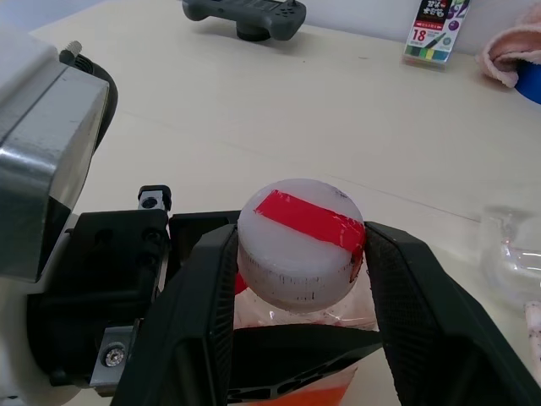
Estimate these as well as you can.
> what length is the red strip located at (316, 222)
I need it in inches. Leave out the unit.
1.3
